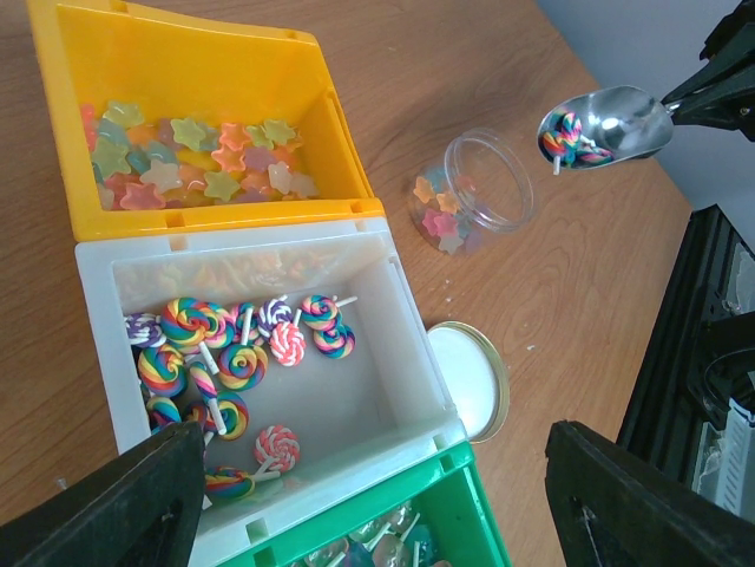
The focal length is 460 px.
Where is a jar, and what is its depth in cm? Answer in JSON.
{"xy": [491, 188], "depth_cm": 43.9}
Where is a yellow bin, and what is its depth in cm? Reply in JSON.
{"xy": [208, 71], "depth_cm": 25.9}
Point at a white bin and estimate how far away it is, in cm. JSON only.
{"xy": [371, 414], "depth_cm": 28.5}
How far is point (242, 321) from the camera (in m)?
0.254
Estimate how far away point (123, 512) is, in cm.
6.7
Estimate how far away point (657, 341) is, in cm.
49.5
